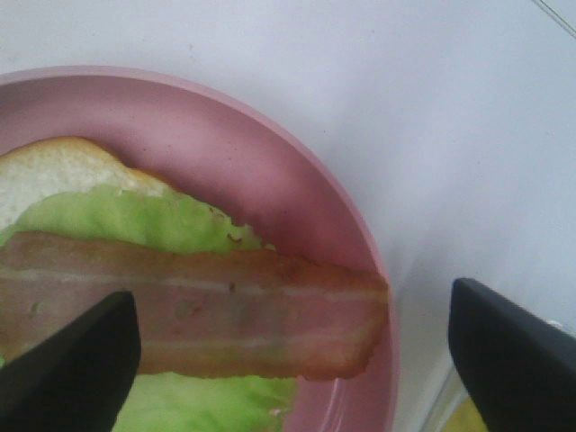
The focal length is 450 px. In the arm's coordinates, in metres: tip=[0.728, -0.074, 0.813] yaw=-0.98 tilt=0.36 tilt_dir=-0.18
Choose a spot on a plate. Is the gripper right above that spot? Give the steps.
Plate: pixel (171, 126)
Where the gripper would land: (256, 276)
Gap right in the picture ≈ -0.028 m
Gap up in the picture ≈ 0.052 m
Picture right, in the arm's axes = (cos(yaw), sin(yaw)) = (cos(-0.98), sin(-0.98)) = (0.557, -0.830)
Picture up, in the arm's axes = (-sin(yaw), cos(yaw)) = (0.830, 0.557)
Move = gap right * picture right + gap up * picture up = -0.028 * (0.557, -0.830) + 0.052 * (0.830, 0.557) = (0.028, 0.052) m
Target = tip + move = (0.728, -0.074) + (0.028, 0.052) = (0.756, -0.022) m
Length of the move = sqrt(0.028^2 + 0.052^2) = 0.059 m
Lined up (within 0.02 m)? 0.059 >= 0.02, so no
